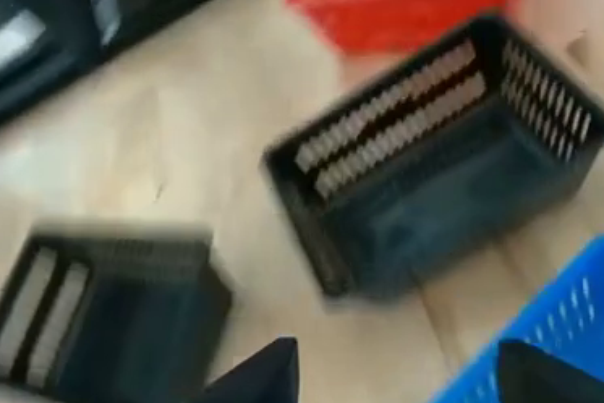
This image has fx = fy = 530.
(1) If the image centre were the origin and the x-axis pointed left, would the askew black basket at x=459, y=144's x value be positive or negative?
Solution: Negative
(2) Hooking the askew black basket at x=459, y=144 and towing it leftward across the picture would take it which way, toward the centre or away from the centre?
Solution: Toward the centre
